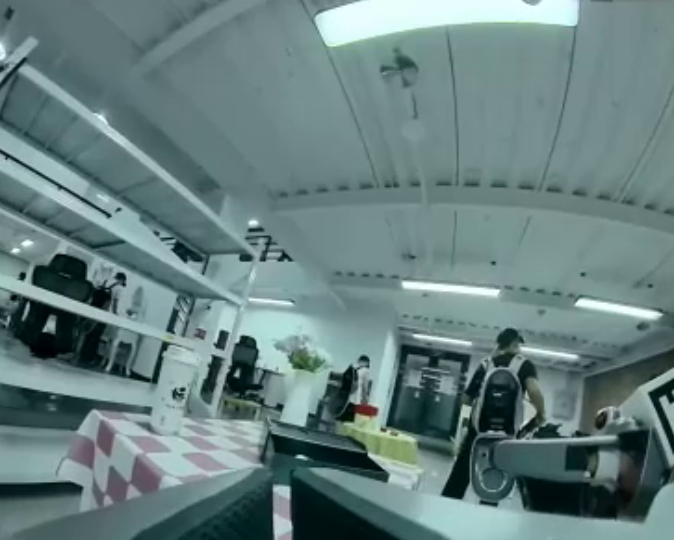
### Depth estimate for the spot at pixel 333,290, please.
I'd estimate 16.2 feet.

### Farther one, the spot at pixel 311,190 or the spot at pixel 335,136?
The spot at pixel 311,190, by depth.

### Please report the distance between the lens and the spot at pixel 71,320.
Depth: 5.4 feet.

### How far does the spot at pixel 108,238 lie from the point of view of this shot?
Looks like 4.2 feet.

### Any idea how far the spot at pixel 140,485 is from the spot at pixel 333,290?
About 15.3 feet apart.

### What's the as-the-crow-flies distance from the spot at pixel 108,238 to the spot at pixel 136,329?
Approximately 1.8 feet.

